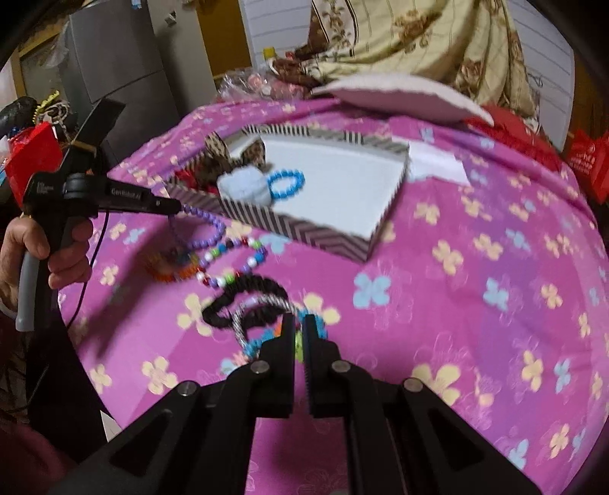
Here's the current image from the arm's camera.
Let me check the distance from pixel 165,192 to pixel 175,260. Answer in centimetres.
It's about 19.0 cm.
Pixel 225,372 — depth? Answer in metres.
I'd say 0.169 m.
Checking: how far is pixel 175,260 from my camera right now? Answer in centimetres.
About 25.6 cm.
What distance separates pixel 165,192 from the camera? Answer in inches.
I'd estimate 14.4 in.
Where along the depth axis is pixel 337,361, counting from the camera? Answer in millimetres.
That's 79 mm.
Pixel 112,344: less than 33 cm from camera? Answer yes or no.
yes
